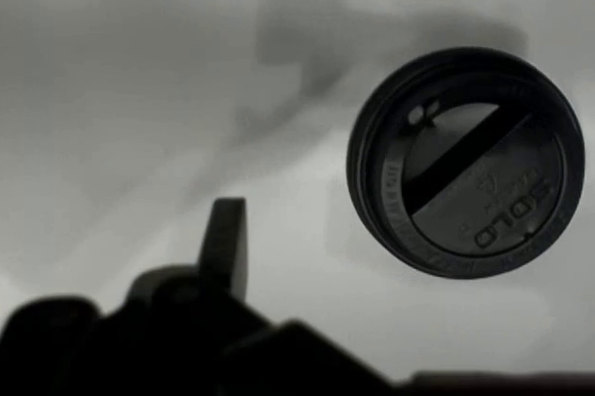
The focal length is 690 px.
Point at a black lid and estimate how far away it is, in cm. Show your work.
Position in the image: (465, 156)
Opposite edges: (347, 163), (583, 163)
Apparent span = 583 − 347 = 236 px
Actual span ≈ 7.4 cm
Distance = focal length × actual span / apparent span = 690 × 7.4 / 236 = 21.6 cm
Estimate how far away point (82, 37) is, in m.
0.213
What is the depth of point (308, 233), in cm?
23.4
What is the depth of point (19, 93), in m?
0.215
